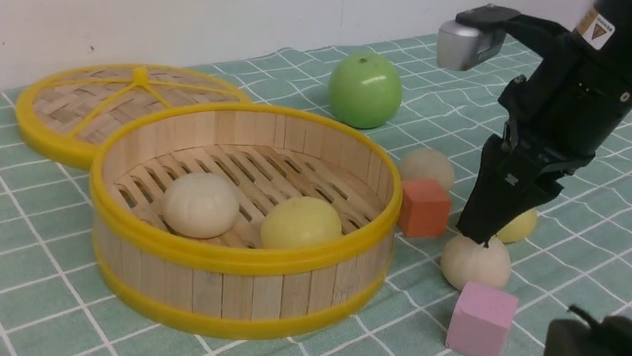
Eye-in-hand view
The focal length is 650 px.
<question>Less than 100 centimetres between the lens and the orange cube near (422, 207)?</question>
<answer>yes</answer>
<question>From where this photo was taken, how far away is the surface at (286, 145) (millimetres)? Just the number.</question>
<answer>570</answer>
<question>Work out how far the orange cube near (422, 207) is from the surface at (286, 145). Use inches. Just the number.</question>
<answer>5.2</answer>
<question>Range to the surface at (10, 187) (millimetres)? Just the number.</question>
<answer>512</answer>
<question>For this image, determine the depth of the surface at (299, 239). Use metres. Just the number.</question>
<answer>0.422</answer>
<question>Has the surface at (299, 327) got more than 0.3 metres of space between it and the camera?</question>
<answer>yes</answer>
